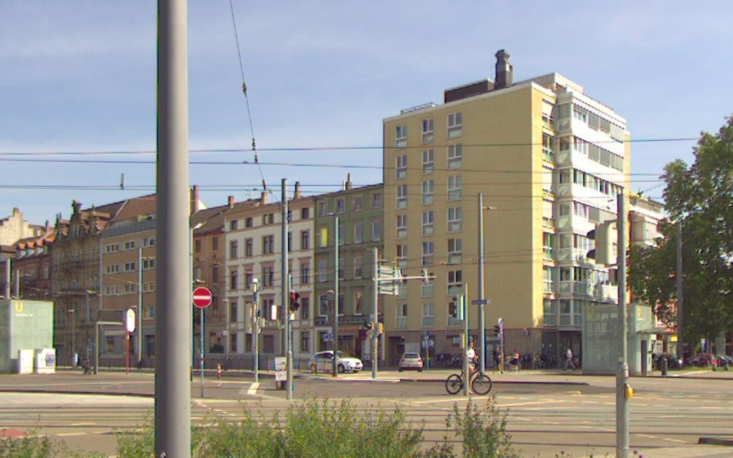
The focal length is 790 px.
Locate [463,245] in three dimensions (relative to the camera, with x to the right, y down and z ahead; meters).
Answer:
(8.39, 1.50, 70.43)

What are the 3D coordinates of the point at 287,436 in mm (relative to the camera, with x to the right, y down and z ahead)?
(-733, 1845, 7172)

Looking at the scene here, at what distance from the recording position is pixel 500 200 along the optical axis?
6863 cm

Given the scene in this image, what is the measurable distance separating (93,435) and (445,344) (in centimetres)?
5976

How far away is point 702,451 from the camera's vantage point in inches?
434

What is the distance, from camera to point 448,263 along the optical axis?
7130 centimetres

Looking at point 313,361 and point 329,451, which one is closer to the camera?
point 329,451

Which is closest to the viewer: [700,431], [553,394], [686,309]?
[700,431]

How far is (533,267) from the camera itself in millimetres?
67077

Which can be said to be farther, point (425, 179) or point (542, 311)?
point (425, 179)

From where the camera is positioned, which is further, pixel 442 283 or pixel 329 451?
pixel 442 283

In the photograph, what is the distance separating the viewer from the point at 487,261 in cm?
6868

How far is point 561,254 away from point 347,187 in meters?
22.3

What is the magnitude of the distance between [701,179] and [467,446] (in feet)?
209

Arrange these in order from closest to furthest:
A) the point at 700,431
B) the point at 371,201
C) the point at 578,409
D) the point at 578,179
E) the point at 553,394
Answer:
the point at 700,431
the point at 578,409
the point at 553,394
the point at 578,179
the point at 371,201

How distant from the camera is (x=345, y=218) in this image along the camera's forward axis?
79.7 m

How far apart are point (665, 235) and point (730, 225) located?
5527 millimetres

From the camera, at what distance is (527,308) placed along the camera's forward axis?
65.9 meters

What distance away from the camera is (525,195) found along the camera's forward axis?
67.2 metres

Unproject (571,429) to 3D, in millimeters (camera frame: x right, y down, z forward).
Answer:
(3639, 3407, 13951)

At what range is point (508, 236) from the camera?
67690 mm

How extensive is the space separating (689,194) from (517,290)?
17.5m

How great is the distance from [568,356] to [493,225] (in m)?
13.2
